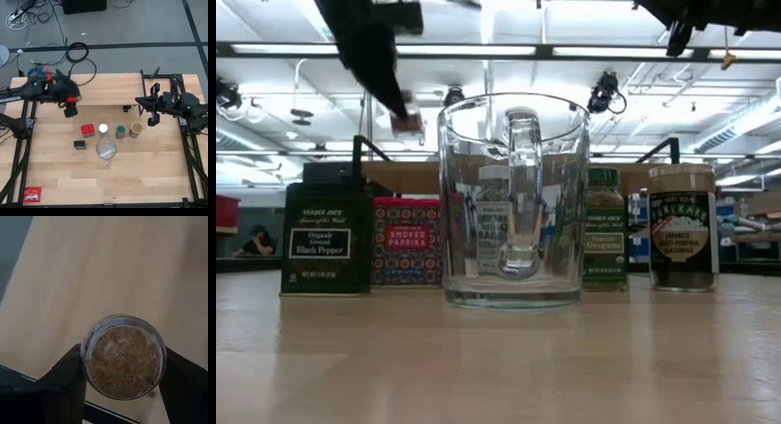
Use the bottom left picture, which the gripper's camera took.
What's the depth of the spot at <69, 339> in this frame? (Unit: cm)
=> 19.4 cm
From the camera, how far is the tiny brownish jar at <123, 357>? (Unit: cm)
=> 7.7 cm
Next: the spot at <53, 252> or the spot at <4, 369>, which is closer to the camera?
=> the spot at <4, 369>
